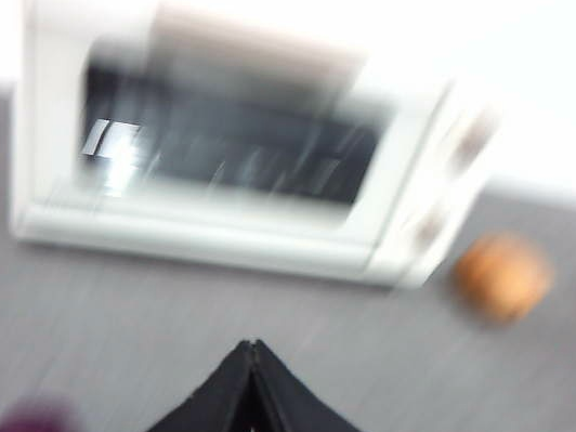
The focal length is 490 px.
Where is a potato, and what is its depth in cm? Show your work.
Location: (505, 277)
Edge pixels: (470, 244), (533, 307)
Size in pixels = √((533 - 470)² + (307 - 244)²) = 89 px
Physical size ≈ 8.6 cm
Distance from the camera = focal length × physical size / size in pixels = 490 × 8.6 / 89 = 47.3 cm
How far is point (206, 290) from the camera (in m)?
0.415
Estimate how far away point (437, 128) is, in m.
0.378
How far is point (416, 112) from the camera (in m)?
0.370
